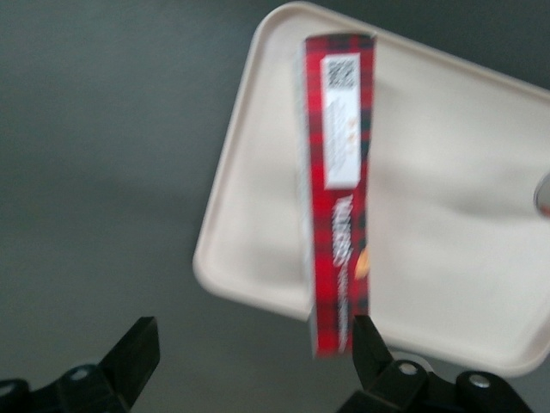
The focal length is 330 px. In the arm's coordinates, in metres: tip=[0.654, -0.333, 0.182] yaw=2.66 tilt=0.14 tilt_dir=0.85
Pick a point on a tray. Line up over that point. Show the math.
Tray: pixel (258, 198)
Going straight down, the gripper lands at: (269, 214)
Gap right in the picture ≈ -0.010 m
Gap up in the picture ≈ 0.015 m
Picture right, in the arm's axes = (cos(yaw), sin(yaw)) = (cos(2.66), sin(2.66)) = (-0.886, 0.463)
Picture up, in the arm's axes = (-sin(yaw), cos(yaw)) = (-0.463, -0.886)
Move = gap right * picture right + gap up * picture up = -0.010 * (-0.886, 0.463) + 0.015 * (-0.463, -0.886) = (0.002, -0.018) m
Goal = tip + move = (0.654, -0.333) + (0.002, -0.018) = (0.656, -0.351) m
Length of the move = sqrt(0.002^2 + (-0.018)^2) = 0.018 m
Lined up already (within 0.02 m)? 0.018 < 0.02, so yes
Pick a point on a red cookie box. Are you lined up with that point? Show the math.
Red cookie box: pixel (339, 190)
Going straight down, the gripper lands at: (269, 214)
Gap right in the picture ≈ 0.052 m
Gap up in the picture ≈ 0.044 m
Picture right, in the arm's axes = (cos(yaw), sin(yaw)) = (cos(2.66), sin(2.66)) = (-0.886, 0.463)
Picture up, in the arm's axes = (-sin(yaw), cos(yaw)) = (-0.463, -0.886)
Move = gap right * picture right + gap up * picture up = 0.052 * (-0.886, 0.463) + 0.044 * (-0.463, -0.886) = (-0.066, -0.015) m
Goal = tip + move = (0.654, -0.333) + (-0.066, -0.015) = (0.588, -0.348) m
Length of the move = sqrt((-0.066)^2 + (-0.015)^2) = 0.068 m
Lined up (within 0.02 m)? 0.068 >= 0.02, so no
